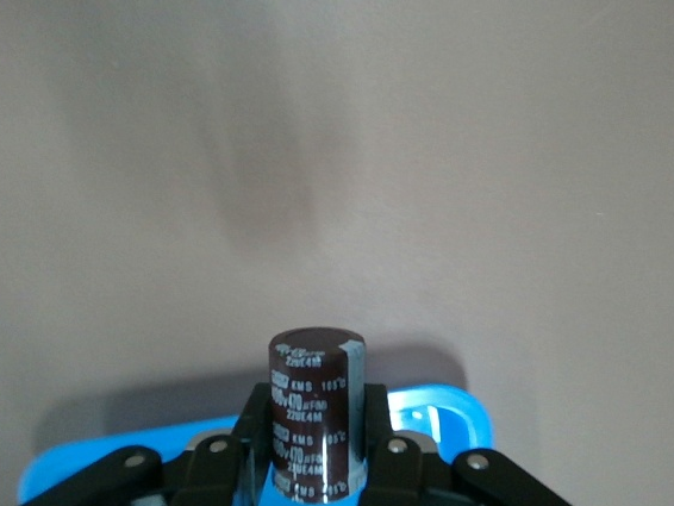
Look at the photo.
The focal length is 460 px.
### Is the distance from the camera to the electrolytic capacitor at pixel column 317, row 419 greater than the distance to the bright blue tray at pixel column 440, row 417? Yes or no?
no

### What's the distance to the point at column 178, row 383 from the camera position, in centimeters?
27.1 cm

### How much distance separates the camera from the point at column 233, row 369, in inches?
10.7 in

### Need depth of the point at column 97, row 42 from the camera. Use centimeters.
22.3 cm

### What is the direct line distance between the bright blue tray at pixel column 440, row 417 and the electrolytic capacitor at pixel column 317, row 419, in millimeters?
180 mm

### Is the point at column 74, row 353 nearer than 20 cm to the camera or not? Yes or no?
no

